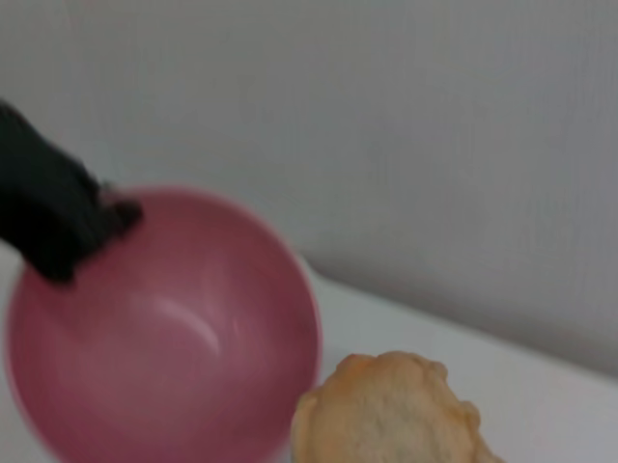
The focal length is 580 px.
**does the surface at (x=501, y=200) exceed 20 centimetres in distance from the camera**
Yes.

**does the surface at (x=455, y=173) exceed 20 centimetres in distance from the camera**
Yes.

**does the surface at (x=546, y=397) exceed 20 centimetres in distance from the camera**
Yes.

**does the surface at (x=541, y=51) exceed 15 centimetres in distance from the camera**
Yes.

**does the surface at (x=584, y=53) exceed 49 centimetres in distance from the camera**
No.

